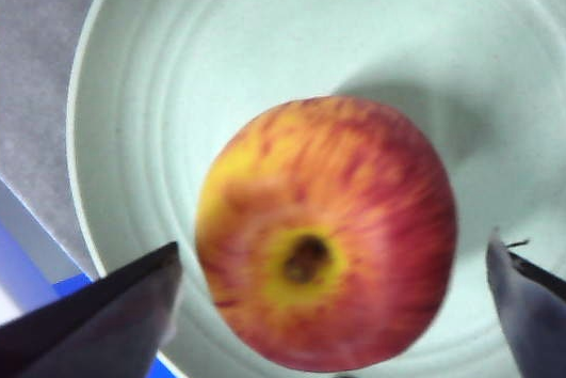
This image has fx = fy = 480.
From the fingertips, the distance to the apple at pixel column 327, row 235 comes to 26 mm.
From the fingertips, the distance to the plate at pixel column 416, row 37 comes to 75 mm.
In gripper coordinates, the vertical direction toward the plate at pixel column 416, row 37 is up.
